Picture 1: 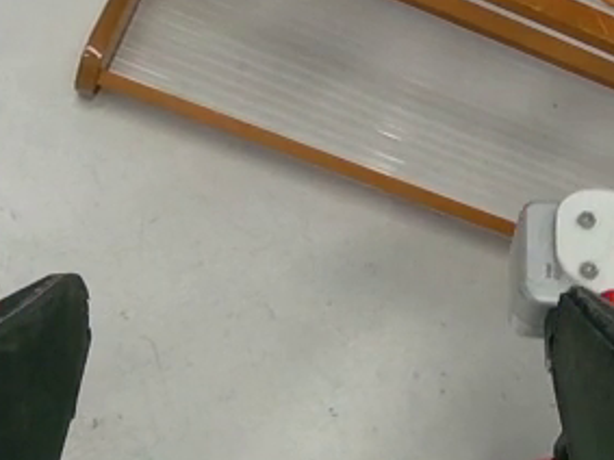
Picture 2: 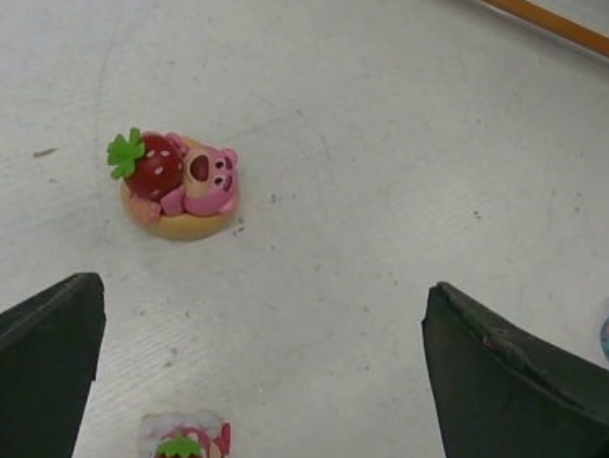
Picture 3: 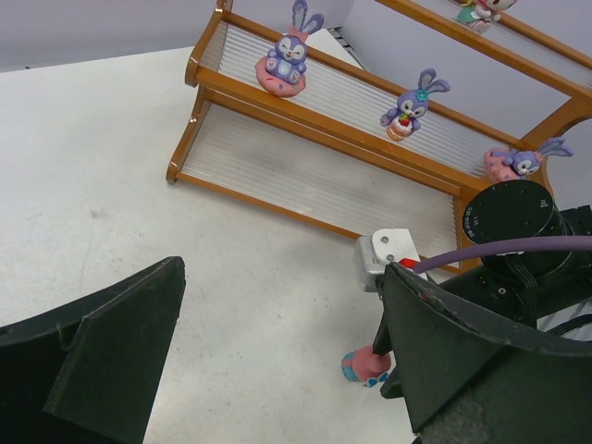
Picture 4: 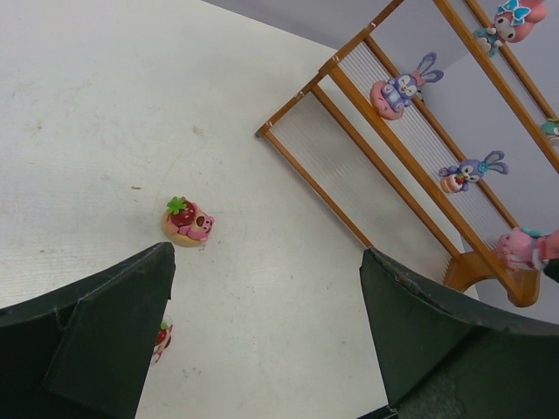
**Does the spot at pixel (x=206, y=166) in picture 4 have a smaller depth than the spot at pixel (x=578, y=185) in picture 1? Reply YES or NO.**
YES

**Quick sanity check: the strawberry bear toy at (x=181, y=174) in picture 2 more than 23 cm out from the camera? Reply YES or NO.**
YES

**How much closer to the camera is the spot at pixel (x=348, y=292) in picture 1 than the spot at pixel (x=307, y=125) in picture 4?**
12.5 cm

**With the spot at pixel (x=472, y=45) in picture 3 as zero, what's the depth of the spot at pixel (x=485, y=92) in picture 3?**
33.7 cm

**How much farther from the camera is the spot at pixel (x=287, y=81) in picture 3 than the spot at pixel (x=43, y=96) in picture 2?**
6.2 cm

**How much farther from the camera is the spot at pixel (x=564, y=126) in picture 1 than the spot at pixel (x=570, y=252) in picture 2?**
22.2 cm

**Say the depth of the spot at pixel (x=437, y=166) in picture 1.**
56.0 cm

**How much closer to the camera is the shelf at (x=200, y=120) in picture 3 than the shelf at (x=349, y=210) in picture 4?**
8.3 cm

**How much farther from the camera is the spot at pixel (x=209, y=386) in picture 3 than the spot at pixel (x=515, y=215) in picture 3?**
14.5 cm

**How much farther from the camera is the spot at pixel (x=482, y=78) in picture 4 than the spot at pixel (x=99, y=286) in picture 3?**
42.2 cm

